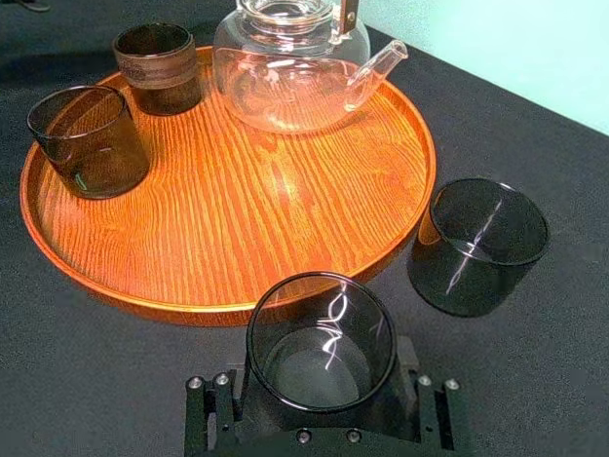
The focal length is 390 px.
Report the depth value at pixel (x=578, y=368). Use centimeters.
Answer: That's 22 cm.
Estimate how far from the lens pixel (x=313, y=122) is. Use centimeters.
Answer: Roughly 33 cm.
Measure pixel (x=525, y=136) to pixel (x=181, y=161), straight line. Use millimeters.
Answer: Estimated: 315 mm.
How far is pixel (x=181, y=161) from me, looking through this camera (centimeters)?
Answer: 33 cm, roughly.
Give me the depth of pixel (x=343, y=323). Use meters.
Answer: Around 0.20 m.
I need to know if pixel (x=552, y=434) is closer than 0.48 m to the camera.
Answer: Yes
